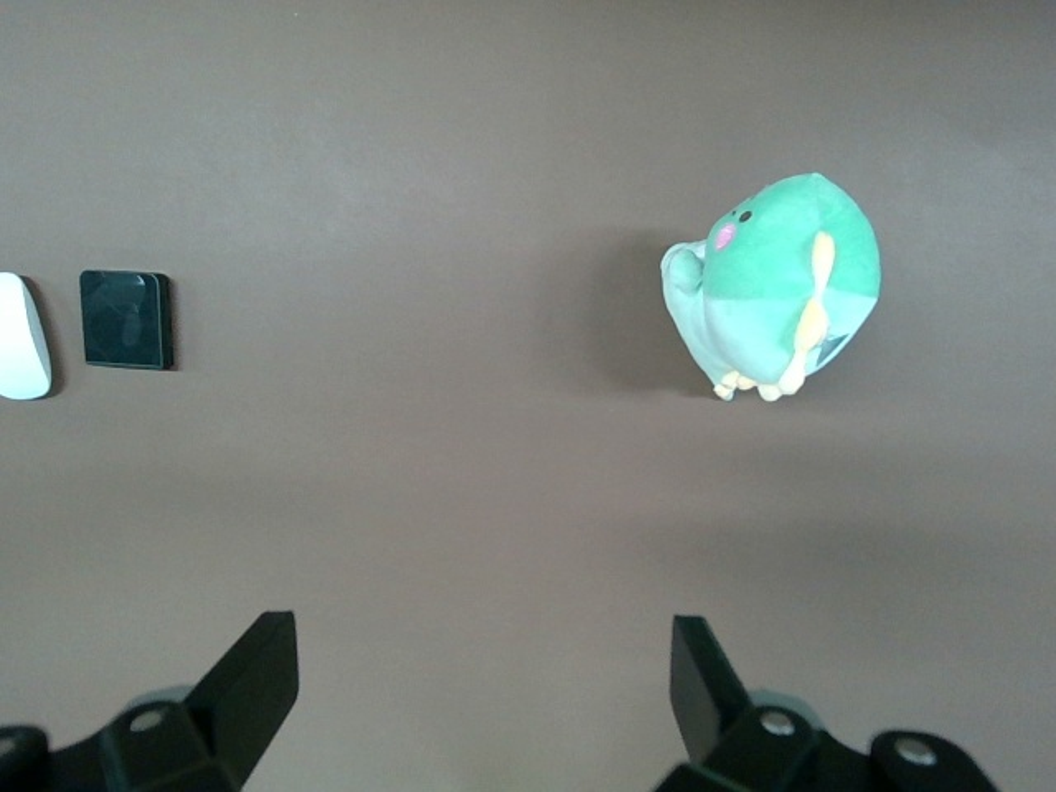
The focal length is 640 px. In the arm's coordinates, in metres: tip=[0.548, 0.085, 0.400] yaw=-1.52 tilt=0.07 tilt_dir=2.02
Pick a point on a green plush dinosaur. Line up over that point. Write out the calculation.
Green plush dinosaur: pixel (768, 297)
Spot straight below the gripper: (543, 401)
Gap right in the image ≈ 0.136 m
Gap up in the image ≈ 0.086 m
Image right, in the arm's axes = (cos(yaw), sin(yaw)) = (cos(-1.52), sin(-1.52)) = (0.051, -0.999)
Image up, in the arm's axes = (-sin(yaw), cos(yaw)) = (0.999, 0.051)
Move = gap right × image right + gap up × image up = 0.136 × (0.051, -0.999) + 0.086 × (0.999, 0.051) = (0.093, -0.131) m
Target = tip + move = (0.548, 0.085) + (0.093, -0.131) = (0.641, -0.046) m
Distance to move = √(0.093² + (-0.131)²) = 0.161 m
Lined up already (within 0.02 m)? 0.161 ≥ 0.02, so no
